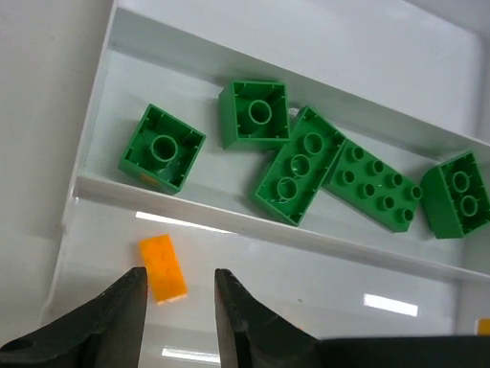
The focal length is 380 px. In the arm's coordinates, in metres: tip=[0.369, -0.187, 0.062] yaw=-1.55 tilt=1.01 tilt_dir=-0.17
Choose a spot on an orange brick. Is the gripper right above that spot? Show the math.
Orange brick: pixel (162, 269)
Going straight down, the gripper lands at: (164, 275)
Gap right in the picture ≈ -0.001 m
Gap up in the picture ≈ 0.003 m
Picture right, in the arm's axes = (cos(yaw), sin(yaw)) = (cos(-1.55), sin(-1.55)) = (0.021, -1.000)
Picture up, in the arm's axes = (-sin(yaw), cos(yaw)) = (1.000, 0.021)
Move = gap right * picture right + gap up * picture up = -0.001 * (0.021, -1.000) + 0.003 * (1.000, 0.021) = (0.003, 0.001) m
Goal = tip + move = (0.369, -0.187) + (0.003, 0.001) = (0.372, -0.186) m
Length of the move = sqrt(0.003^2 + 0.001^2) = 0.003 m
Lined up (within 0.02 m)? 0.003 < 0.02, so yes
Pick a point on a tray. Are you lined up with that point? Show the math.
Tray: pixel (180, 39)
Going straight down, the gripper lands at: (164, 275)
Gap right in the picture ≈ 0.003 m
Gap up in the picture ≈ 0.117 m
Picture right, in the arm's axes = (cos(yaw), sin(yaw)) = (cos(-1.55), sin(-1.55)) = (0.021, -1.000)
Picture up, in the arm's axes = (-sin(yaw), cos(yaw)) = (1.000, 0.021)
Move = gap right * picture right + gap up * picture up = 0.003 * (0.021, -1.000) + 0.117 * (1.000, 0.021) = (0.117, -0.001) m
Goal = tip + move = (0.369, -0.187) + (0.117, -0.001) = (0.486, -0.188) m
Length of the move = sqrt(0.117^2 + (-0.001)^2) = 0.117 m
Lined up (within 0.02 m)? 0.117 >= 0.02, so no
